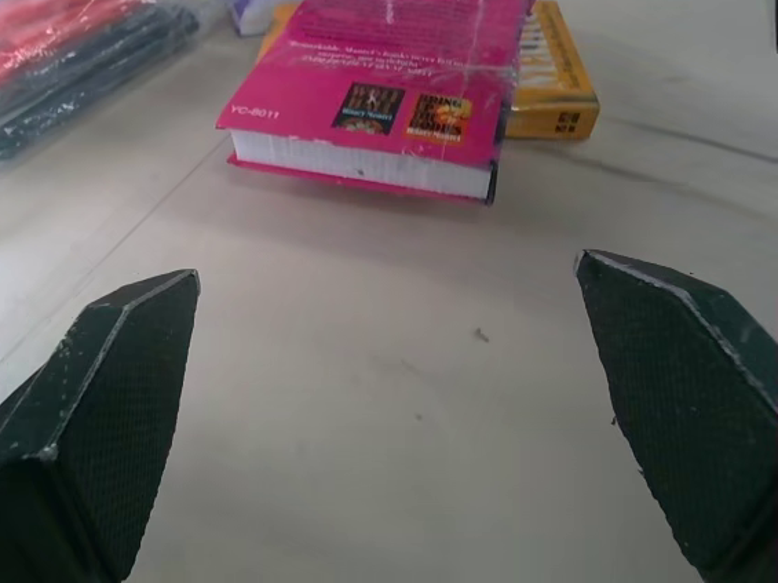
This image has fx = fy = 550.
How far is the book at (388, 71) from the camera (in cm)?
31.3
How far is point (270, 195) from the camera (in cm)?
32.1
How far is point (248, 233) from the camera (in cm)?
29.8
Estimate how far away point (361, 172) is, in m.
0.276
